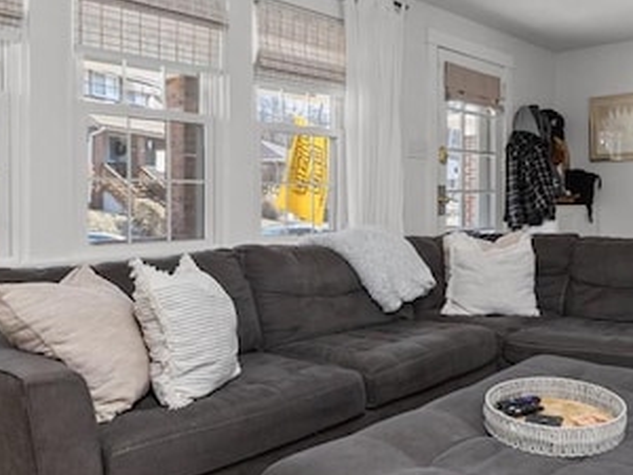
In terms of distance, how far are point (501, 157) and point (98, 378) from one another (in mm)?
4381

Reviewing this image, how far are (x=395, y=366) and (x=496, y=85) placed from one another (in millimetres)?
3672

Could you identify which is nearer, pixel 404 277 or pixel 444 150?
pixel 404 277

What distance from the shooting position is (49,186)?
3157 mm

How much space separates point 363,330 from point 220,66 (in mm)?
1679

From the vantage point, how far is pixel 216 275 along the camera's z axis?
2825 millimetres

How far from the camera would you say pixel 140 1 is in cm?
336

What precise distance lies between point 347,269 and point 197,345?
3.89 feet

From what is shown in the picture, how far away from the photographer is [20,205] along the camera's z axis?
3103 millimetres

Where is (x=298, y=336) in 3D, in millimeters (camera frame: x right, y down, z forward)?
(-58, 436, 2972)

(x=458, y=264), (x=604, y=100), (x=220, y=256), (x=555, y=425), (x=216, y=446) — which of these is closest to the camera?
(x=555, y=425)

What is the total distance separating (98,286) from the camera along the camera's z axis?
242 centimetres

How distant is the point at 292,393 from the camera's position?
224cm

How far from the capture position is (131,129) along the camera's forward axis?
350cm

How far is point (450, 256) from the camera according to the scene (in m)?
3.62

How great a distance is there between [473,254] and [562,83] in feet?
11.3

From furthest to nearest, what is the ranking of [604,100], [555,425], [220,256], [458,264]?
[604,100]
[458,264]
[220,256]
[555,425]

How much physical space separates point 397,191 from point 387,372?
2126mm

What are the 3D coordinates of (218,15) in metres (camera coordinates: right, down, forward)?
(-0.50, -1.21, 3.65)

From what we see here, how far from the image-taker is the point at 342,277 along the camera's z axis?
323 centimetres

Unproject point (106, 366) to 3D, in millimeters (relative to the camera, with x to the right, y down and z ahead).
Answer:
(-599, 379, 2123)

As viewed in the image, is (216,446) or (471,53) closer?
(216,446)
